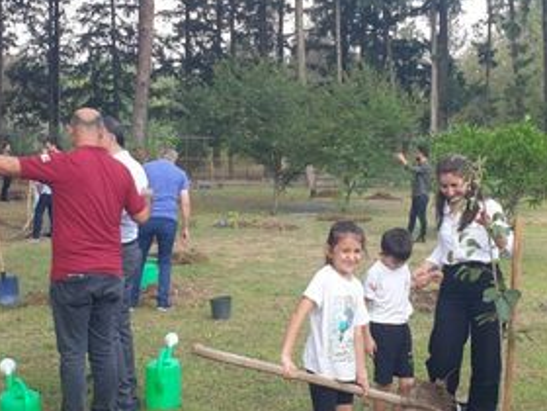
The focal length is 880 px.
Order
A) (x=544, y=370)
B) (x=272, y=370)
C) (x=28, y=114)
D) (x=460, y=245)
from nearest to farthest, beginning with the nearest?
(x=272, y=370)
(x=460, y=245)
(x=544, y=370)
(x=28, y=114)

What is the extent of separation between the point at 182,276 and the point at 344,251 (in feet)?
24.5

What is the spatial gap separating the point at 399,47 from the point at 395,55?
45cm

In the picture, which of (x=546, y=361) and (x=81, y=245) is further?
(x=546, y=361)

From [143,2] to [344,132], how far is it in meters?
6.96

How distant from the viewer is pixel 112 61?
44562 millimetres

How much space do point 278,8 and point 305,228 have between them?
25.9m

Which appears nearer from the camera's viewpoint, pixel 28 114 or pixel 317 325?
pixel 317 325

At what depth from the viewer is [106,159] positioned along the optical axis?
208 inches

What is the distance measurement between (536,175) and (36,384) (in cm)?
1264

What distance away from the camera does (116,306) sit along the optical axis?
17.5ft

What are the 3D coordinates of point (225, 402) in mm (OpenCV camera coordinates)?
(-328, 1347, 6085)

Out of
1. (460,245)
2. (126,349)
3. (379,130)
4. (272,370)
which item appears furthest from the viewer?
(379,130)

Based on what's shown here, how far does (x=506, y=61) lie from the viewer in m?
53.0

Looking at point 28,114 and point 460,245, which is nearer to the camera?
point 460,245

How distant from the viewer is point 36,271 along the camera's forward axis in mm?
12154

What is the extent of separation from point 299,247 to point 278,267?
2.62 metres

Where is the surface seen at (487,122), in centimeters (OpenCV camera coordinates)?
(1094, -425, 4499)

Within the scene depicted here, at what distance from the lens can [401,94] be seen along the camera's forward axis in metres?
26.0

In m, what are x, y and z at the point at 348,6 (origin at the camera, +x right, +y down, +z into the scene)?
(3.73, -9.82, 43.45)

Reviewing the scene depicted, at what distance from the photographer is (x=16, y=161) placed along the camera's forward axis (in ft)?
15.9

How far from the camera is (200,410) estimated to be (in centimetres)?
591

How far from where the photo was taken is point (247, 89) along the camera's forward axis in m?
23.6
